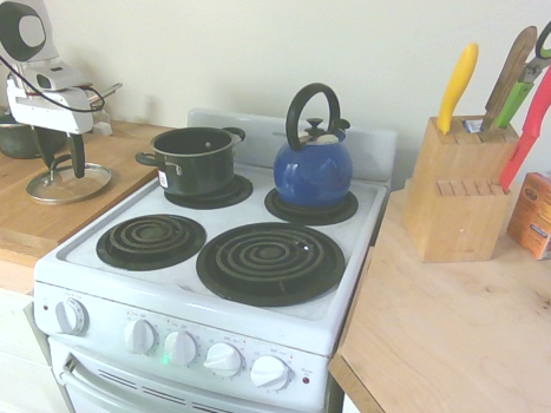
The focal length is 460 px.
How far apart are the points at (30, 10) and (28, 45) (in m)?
0.057
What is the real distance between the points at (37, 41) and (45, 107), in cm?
13.4
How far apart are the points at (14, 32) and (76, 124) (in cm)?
16.8
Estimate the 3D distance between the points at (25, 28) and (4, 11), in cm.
3.6
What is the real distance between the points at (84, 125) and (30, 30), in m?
0.168
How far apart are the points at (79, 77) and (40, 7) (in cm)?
11.9
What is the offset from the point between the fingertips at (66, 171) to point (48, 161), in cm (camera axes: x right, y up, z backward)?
-3.9, 2.3, -0.5
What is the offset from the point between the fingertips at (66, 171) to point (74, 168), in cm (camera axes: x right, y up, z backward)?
3.4, 0.0, 4.0
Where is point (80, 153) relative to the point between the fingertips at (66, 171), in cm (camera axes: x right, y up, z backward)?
4.7, 2.7, 4.4
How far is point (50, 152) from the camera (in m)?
0.934
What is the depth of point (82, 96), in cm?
81.5
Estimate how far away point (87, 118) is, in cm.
82.9
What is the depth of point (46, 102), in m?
0.833
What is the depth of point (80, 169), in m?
0.902
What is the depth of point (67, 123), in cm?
82.5
